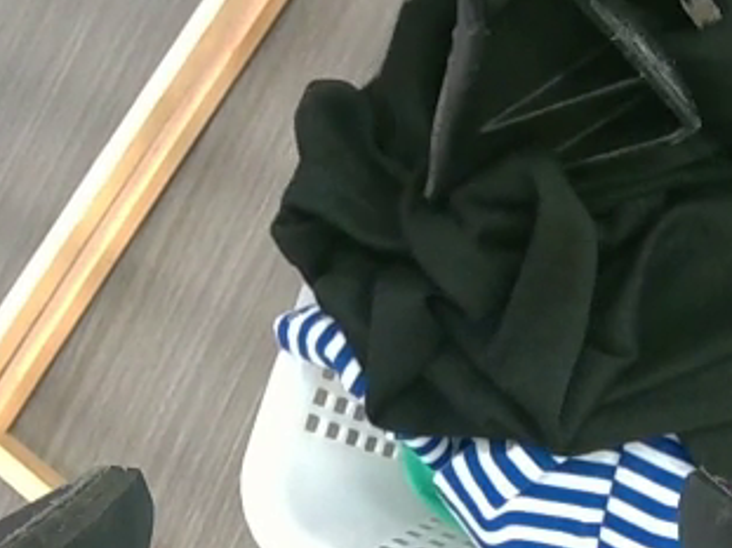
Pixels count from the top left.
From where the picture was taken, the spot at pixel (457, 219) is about 286 mm away.
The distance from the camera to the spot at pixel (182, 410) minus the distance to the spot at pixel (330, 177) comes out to 163 mm.
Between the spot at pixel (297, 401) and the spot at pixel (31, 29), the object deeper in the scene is the spot at pixel (31, 29).
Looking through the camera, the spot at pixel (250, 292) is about 475 mm away.
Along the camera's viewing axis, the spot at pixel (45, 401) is 497 mm out.
